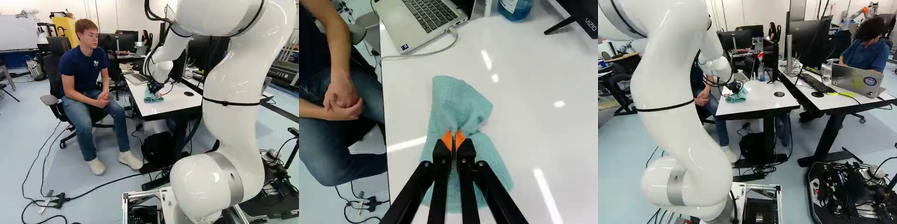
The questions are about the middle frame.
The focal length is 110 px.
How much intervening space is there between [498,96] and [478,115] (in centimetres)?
7.7

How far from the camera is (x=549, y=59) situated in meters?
0.257

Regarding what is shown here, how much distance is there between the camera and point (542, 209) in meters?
0.171

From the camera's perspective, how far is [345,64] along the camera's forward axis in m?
0.412

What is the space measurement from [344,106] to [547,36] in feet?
2.281

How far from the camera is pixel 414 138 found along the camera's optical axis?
235mm

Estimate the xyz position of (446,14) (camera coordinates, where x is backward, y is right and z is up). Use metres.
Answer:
(-0.327, -0.019, 0.305)

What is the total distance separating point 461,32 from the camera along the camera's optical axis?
1.034ft

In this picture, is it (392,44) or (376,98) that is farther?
(376,98)

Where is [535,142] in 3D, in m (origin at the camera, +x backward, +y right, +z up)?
(-0.205, 0.153, -0.048)

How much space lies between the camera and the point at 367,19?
3.812ft

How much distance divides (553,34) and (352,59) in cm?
94.4

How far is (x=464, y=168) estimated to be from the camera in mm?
119

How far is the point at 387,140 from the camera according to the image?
0.242 metres

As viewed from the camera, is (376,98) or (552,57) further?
(376,98)

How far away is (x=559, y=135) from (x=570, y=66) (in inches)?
6.71

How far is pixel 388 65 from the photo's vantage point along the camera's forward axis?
308mm

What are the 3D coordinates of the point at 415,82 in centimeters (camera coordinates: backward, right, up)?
(-28.0, -9.5, 8.6)

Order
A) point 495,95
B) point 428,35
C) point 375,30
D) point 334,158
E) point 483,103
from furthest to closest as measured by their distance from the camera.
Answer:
1. point 375,30
2. point 334,158
3. point 428,35
4. point 495,95
5. point 483,103

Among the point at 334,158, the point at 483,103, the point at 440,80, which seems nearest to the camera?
the point at 440,80

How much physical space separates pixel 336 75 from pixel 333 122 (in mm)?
228

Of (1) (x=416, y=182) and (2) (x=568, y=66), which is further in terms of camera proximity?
(2) (x=568, y=66)

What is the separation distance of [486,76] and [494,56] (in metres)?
0.063
